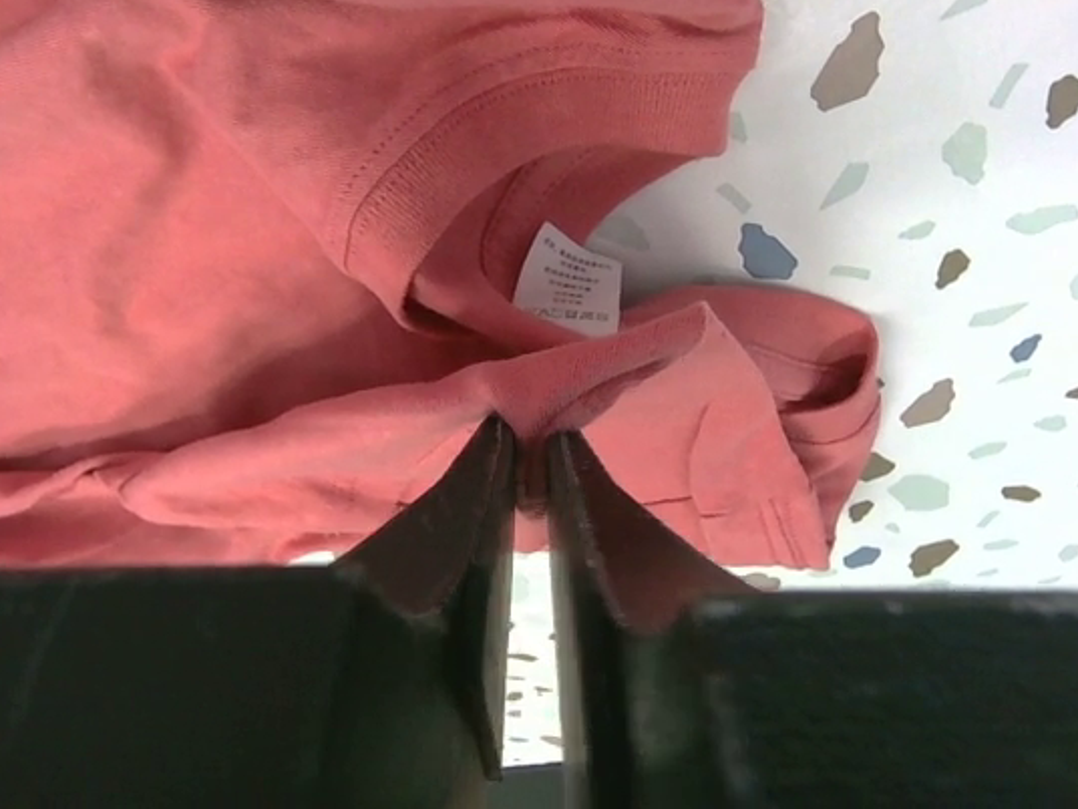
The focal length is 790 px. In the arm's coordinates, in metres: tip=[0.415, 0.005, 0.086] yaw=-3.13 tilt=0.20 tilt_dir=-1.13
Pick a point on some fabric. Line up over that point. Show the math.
Fabric: pixel (242, 115)
Where the gripper would land: (550, 267)
Gap right in the image ~ -0.065 m
Gap up in the image ~ 0.040 m
Image right, in the arm's axes = (cos(yaw), sin(yaw)) = (cos(-3.13), sin(-3.13)) = (-1.000, -0.012)
Image up, in the arm's axes = (-sin(yaw), cos(yaw)) = (0.012, -1.000)
Move = gap right * image right + gap up * image up = -0.065 * (-1.000, -0.012) + 0.040 * (0.012, -1.000) = (0.065, -0.039) m
Target = tip + move = (0.415, 0.005) + (0.065, -0.039) = (0.480, -0.034) m
Distance to move = sqrt(0.065**2 + (-0.039)**2) = 0.076 m
Lined up to begin with (within 0.02 m)? 0.076 >= 0.02, so no
